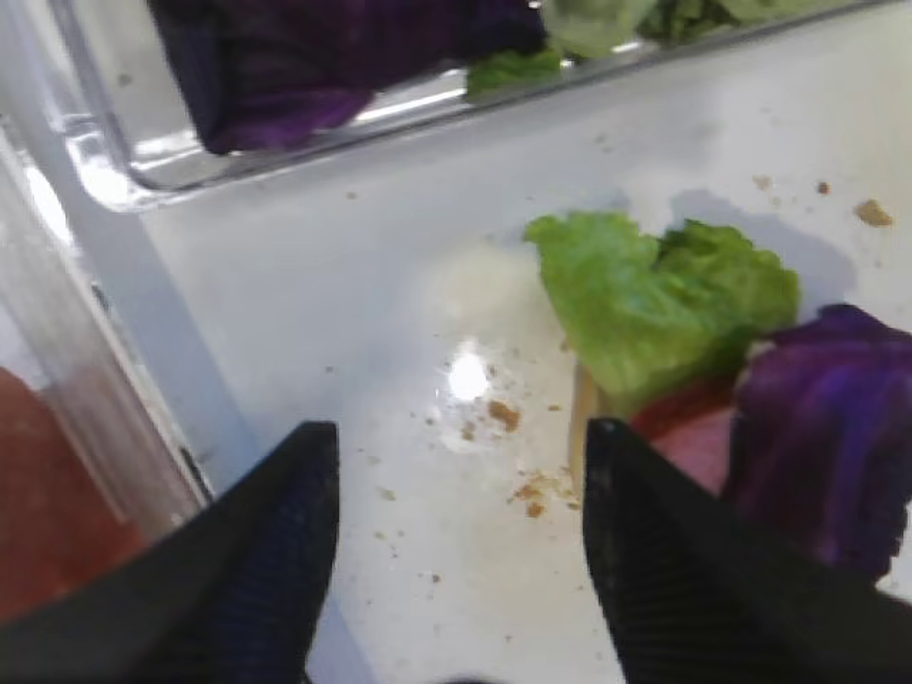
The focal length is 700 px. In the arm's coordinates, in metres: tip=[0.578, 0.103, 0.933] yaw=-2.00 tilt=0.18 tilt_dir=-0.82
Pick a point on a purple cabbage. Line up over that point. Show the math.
Purple cabbage: at (821, 428)
Spot straight below the gripper: (436, 339)
Error right in the picture ≈ 0.084 m
Error up in the picture ≈ -0.006 m
Picture right, in the arm's axes = (cos(yaw), sin(yaw)) = (cos(-2.00), sin(-2.00)) = (-0.416, -0.909)
Picture up, in the arm's axes = (-sin(yaw), cos(yaw)) = (0.909, -0.416)
Move = error right × picture right + error up × picture up = 0.084 × (-0.416, -0.909) + (-0.006) × (0.909, -0.416) = (-0.040, -0.074) m
Goal = tip + move = (0.578, 0.103) + (-0.040, -0.074) = (0.538, 0.029) m
Distance to move = √((-0.040)² + (-0.074)²) = 0.084 m
Lined up before moving (within 0.02 m)? 0.084 ≥ 0.02, so no
